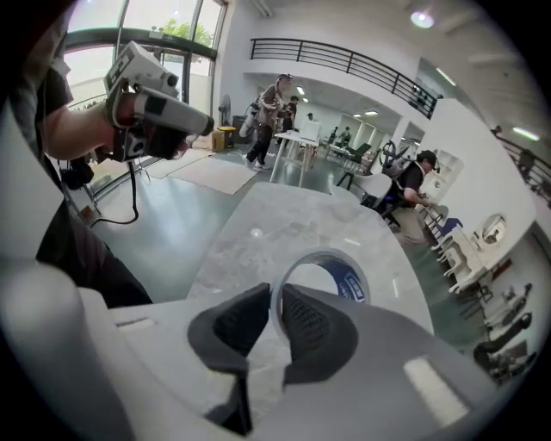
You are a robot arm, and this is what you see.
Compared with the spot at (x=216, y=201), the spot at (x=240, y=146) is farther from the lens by 6.3 ft.
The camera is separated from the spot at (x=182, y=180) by 6.0 ft.
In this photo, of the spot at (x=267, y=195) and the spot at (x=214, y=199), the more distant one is the spot at (x=214, y=199).
